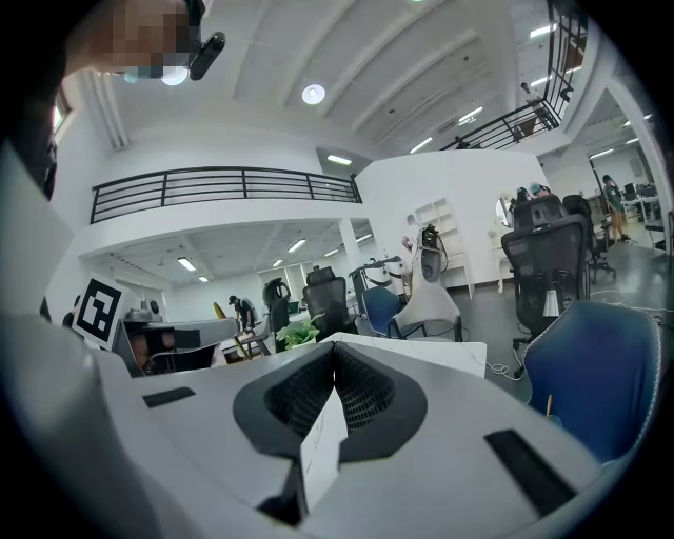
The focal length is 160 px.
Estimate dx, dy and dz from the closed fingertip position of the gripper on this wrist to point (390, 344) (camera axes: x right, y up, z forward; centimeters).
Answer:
(20.9, -24.6, 44.7)

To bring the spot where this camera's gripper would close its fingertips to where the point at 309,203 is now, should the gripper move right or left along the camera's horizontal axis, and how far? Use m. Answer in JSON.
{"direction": "left", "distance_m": 0.572}

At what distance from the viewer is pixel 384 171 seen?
3.369 metres

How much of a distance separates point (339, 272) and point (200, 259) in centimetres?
523.6

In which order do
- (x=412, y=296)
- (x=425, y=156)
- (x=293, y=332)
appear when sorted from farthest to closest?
(x=425, y=156) → (x=412, y=296) → (x=293, y=332)

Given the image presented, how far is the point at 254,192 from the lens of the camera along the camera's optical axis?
2.698 meters

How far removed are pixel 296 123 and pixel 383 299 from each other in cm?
487.4

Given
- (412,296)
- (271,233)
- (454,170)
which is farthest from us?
(271,233)

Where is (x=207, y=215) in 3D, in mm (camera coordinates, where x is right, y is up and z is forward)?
(-2043, 811, 2045)

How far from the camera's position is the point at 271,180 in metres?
2.937

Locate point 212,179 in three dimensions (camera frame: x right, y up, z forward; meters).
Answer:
(-2.310, 1.611, 2.271)

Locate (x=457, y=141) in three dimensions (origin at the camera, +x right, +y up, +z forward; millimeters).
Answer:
(3162, 3289, 2921)

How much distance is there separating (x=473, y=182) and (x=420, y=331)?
8.915ft

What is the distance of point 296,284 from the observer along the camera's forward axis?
6.809 m

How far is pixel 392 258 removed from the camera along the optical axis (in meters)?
3.264

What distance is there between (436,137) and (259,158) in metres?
6.524

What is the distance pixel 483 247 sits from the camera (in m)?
2.178

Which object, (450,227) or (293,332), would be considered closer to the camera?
(293,332)

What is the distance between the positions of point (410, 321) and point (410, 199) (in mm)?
2831

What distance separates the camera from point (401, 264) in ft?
10.729

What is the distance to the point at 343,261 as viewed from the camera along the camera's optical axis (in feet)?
22.691

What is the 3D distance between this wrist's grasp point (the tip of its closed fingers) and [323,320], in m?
1.606

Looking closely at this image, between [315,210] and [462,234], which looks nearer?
[462,234]

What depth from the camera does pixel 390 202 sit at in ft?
11.275

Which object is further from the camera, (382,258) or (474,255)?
(382,258)

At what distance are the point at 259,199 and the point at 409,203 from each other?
2.955 metres

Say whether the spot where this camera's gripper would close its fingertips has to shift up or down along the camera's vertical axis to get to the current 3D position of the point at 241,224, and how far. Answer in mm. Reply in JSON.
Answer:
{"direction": "up", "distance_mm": 765}
